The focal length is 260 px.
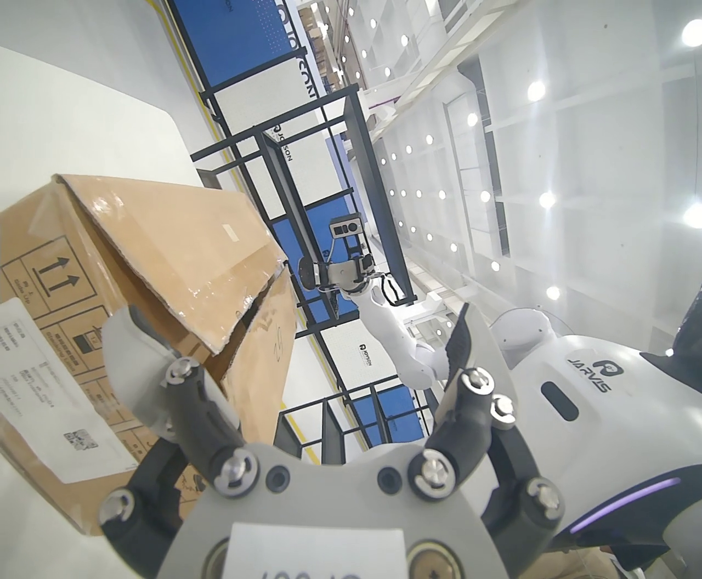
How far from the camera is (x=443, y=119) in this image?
16.215 feet

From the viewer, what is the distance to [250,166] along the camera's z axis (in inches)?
114.96

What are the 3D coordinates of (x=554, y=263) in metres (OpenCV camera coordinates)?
(3.684, -0.520, 4.273)

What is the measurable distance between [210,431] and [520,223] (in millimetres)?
5697

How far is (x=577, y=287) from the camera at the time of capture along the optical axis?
4.078 m

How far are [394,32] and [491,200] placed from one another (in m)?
3.630

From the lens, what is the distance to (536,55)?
325.8cm

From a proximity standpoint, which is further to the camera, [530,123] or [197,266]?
[530,123]

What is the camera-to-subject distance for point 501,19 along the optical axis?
130.27 inches

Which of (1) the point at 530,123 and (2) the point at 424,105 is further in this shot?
(2) the point at 424,105

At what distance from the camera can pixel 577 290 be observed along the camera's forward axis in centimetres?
409.1

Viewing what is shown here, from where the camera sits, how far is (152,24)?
1.915 metres

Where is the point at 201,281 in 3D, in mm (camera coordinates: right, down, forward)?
(-93, -9, 179)

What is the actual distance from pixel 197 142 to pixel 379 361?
129.43 inches

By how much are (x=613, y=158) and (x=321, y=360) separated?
4.673 metres

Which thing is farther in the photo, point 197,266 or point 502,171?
point 502,171

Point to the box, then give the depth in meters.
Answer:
(165,242), 0.169 meters

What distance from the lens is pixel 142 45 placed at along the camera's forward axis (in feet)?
5.564
